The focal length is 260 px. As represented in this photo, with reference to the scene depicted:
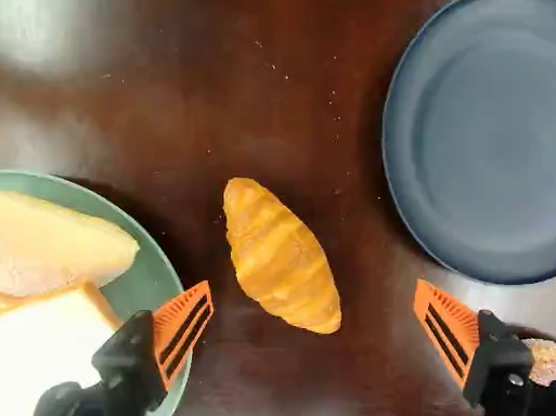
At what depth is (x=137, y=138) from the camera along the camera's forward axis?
22.7cm

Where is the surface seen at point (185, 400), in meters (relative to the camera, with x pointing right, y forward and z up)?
(-0.083, 0.225, -0.172)

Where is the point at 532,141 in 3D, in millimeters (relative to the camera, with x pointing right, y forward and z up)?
(233, 212, 63)

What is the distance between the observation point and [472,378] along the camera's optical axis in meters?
0.10

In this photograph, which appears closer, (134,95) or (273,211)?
(273,211)

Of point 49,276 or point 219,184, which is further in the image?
point 219,184

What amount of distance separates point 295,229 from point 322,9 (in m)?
0.18

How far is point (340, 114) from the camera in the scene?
222 millimetres

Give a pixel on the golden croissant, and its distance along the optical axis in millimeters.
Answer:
(281, 258), 179 millimeters

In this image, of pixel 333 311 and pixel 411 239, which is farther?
pixel 411 239

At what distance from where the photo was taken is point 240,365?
224 mm

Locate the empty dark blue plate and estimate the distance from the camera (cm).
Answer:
(512, 131), 21.3 cm

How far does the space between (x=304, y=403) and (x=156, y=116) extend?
0.28 metres

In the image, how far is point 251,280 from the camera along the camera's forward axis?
7.26 inches

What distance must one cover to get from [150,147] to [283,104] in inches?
4.44

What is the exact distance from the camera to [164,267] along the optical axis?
0.685ft

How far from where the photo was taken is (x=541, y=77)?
21.2 centimetres

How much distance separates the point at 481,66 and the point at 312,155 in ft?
0.55

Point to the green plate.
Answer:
[180, 382]

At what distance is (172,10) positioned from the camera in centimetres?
22.6
